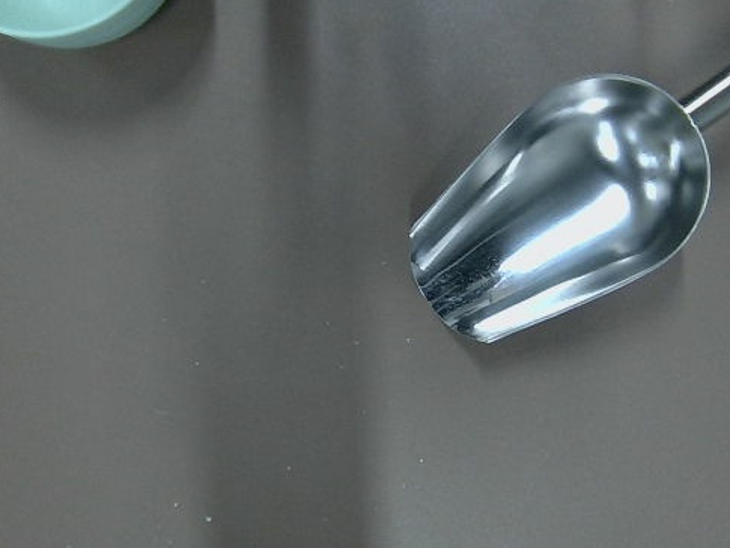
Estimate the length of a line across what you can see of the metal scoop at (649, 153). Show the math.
True size ≈ 8.1 cm
Edges: (611, 75), (690, 234)
Apparent size = √((690 - 611)² + (234 - 75)²) = 178 px
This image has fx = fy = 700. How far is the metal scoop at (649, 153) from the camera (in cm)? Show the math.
Distance = focal length × true size / apparent size = 700 × 8.1 / 178 = 31.9 cm
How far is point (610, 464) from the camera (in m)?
0.352
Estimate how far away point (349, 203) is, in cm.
37.1
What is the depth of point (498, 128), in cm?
36.6
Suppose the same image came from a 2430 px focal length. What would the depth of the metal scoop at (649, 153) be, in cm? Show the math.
Distance = focal length × true size / apparent size = 2430 × 8.1 / 178 = 110.6 cm
